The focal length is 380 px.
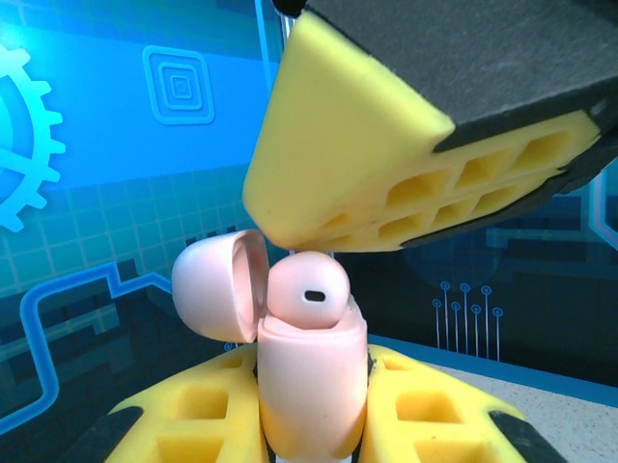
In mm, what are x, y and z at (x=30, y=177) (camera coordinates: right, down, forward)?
(-331, -63, 442)

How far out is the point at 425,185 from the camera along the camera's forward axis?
68 mm

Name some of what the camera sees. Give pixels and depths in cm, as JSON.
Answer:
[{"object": "pale pink earbud", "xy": [307, 291], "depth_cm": 6.9}, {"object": "pale pink charging case", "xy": [311, 386], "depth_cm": 6.7}]

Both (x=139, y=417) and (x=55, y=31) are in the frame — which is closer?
(x=139, y=417)

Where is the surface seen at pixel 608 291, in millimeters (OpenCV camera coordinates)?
(449, 91, 556)

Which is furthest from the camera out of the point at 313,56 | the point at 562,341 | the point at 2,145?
the point at 562,341

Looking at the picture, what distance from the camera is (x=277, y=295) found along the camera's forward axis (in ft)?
0.233

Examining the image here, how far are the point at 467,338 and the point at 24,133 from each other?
76.1cm

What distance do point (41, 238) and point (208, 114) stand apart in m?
0.317

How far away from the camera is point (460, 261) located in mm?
686

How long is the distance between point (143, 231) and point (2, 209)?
16.8cm

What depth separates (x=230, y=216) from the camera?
675mm

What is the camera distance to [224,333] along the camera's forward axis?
7.7 cm

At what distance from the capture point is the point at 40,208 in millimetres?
450

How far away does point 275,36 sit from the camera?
74.9cm

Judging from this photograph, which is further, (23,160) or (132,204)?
(132,204)

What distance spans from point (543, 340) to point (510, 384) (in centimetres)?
9.6

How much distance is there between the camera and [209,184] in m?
0.639
